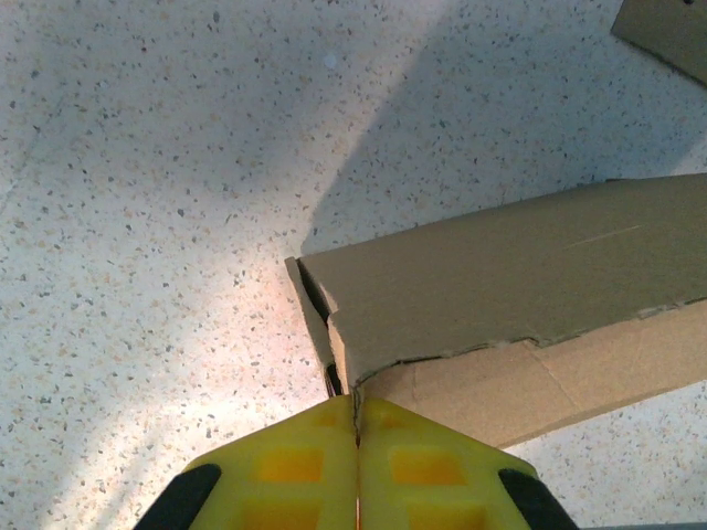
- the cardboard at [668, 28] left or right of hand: Right
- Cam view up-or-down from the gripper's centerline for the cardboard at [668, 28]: Up
